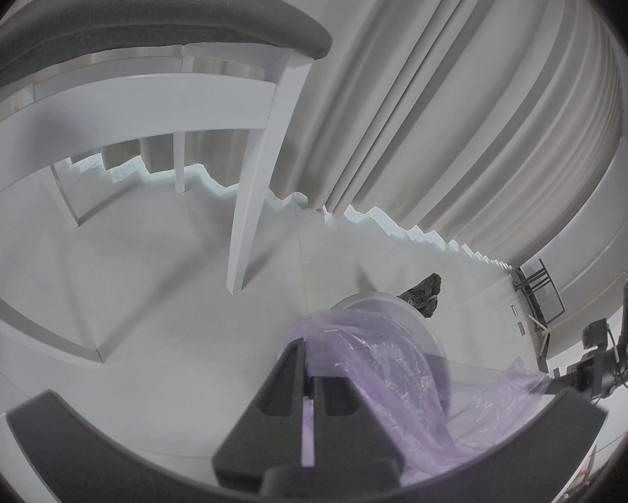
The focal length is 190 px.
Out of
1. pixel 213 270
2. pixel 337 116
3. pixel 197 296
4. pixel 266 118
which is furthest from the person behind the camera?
pixel 337 116

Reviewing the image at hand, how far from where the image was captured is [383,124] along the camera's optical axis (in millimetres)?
435

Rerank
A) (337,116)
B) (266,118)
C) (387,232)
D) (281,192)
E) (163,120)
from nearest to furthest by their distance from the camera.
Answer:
(163,120) → (266,118) → (337,116) → (281,192) → (387,232)

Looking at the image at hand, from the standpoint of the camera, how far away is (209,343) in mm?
315

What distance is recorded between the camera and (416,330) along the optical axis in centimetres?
25.1

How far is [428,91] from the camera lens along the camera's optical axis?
411 millimetres

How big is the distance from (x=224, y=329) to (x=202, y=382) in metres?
0.113

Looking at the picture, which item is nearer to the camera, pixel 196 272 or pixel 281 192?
pixel 196 272

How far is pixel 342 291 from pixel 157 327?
1.511 feet

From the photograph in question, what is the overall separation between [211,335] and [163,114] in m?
0.370

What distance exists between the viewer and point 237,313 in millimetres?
375

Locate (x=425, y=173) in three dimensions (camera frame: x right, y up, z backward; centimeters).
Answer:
(45.8, 30.9, -66.4)

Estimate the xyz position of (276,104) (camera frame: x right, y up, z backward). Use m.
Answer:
(-0.030, 0.122, -0.128)

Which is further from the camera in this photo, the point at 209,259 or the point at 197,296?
the point at 209,259

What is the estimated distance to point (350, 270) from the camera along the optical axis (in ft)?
1.942

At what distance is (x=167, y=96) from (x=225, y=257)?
40.8cm

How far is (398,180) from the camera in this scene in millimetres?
688

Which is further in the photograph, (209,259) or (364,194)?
(364,194)

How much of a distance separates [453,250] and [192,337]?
140.4 centimetres

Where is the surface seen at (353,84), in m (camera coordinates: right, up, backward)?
(0.115, 0.455, -0.399)

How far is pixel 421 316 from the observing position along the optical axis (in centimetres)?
25.2

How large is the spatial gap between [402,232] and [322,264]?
1.848 ft

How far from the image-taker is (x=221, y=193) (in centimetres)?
55.6
